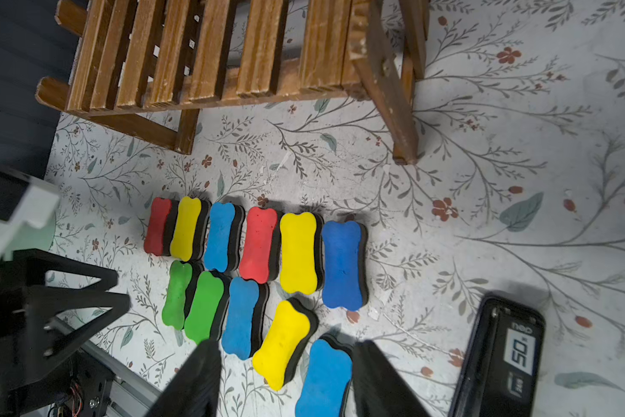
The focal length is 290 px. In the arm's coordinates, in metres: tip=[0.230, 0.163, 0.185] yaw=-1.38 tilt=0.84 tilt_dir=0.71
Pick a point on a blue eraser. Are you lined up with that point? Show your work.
Blue eraser: pixel (343, 235)
Spot straight below the gripper: (392, 301)
Offset right in the picture ≈ -0.034 m
Offset up in the picture ≈ 0.052 m
Picture right, in the arm's axes = (cos(yaw), sin(yaw)) = (cos(-1.38), sin(-1.38)) = (0.190, -0.982)
Picture up, in the arm's axes = (-sin(yaw), cos(yaw)) = (0.982, 0.190)
Move = offset right · picture right + offset up · picture up = -0.034 · (0.190, -0.982) + 0.052 · (0.982, 0.190) = (0.045, 0.043) m
Goal = tip + move = (0.230, 0.163) + (0.045, 0.043) = (0.275, 0.206) m
Length of the move = √(0.045² + 0.043²) = 0.062 m
Lined up (within 0.02 m)? 0.062 ≥ 0.02, so no
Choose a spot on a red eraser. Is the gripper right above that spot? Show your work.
Red eraser: pixel (260, 254)
Spot straight below the gripper: (392, 301)
Offset right in the picture ≈ -0.123 m
Offset up in the picture ≈ 0.037 m
Picture right, in the arm's axes = (cos(yaw), sin(yaw)) = (cos(-1.38), sin(-1.38)) = (0.190, -0.982)
Picture up, in the arm's axes = (-sin(yaw), cos(yaw)) = (0.982, 0.190)
Move = offset right · picture right + offset up · picture up = -0.123 · (0.190, -0.982) + 0.037 · (0.982, 0.190) = (0.013, 0.128) m
Goal = tip + move = (0.230, 0.163) + (0.013, 0.128) = (0.243, 0.291) m
Length of the move = √(0.013² + 0.128²) = 0.129 m
Lined up (within 0.02 m)? 0.129 ≥ 0.02, so no
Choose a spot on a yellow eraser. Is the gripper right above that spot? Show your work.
Yellow eraser: pixel (300, 226)
Spot straight below the gripper: (392, 301)
Offset right in the picture ≈ -0.078 m
Offset up in the picture ≈ 0.062 m
Picture right, in the arm's axes = (cos(yaw), sin(yaw)) = (cos(-1.38), sin(-1.38)) = (0.190, -0.982)
Picture up, in the arm's axes = (-sin(yaw), cos(yaw)) = (0.982, 0.190)
Move = offset right · picture right + offset up · picture up = -0.078 · (0.190, -0.982) + 0.062 · (0.982, 0.190) = (0.046, 0.088) m
Goal = tip + move = (0.230, 0.163) + (0.046, 0.088) = (0.276, 0.251) m
Length of the move = √(0.046² + 0.088²) = 0.099 m
Lined up (within 0.02 m)? 0.099 ≥ 0.02, so no
